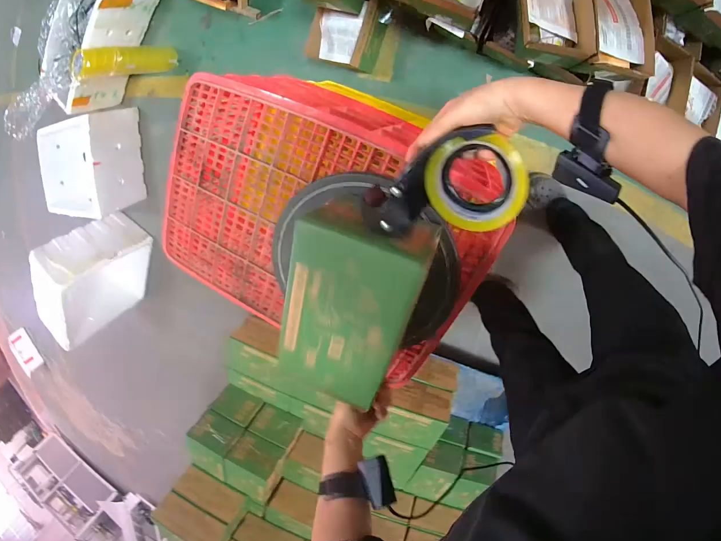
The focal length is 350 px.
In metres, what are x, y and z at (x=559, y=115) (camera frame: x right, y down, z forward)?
(0.173, -0.132, 0.247)

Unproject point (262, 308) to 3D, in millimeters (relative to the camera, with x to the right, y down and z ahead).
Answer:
(-186, 72, 653)

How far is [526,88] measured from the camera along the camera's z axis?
262 mm

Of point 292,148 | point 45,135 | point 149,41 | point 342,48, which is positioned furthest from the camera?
point 45,135

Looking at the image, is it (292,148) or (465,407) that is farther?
(465,407)

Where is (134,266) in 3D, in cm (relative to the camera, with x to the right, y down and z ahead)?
(-108.1, -1.9, 144.5)

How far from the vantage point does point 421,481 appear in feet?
3.44

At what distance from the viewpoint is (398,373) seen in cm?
61.0

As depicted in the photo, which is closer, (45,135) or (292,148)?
(292,148)

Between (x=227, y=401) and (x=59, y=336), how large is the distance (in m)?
0.99

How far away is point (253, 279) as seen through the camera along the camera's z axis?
63.1 cm

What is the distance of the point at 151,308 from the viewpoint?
1.76 meters

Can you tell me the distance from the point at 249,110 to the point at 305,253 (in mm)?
281

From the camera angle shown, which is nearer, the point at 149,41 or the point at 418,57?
the point at 418,57

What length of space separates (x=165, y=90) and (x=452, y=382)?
1539 millimetres

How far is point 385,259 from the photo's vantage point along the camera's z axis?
1.144ft

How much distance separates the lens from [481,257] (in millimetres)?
478

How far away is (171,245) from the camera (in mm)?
659

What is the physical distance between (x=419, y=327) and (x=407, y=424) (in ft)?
1.78

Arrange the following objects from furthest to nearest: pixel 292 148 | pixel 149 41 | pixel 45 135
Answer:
1. pixel 45 135
2. pixel 149 41
3. pixel 292 148

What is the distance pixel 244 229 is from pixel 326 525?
1.576ft

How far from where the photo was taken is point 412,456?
0.99m

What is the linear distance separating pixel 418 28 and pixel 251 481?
1.42 metres
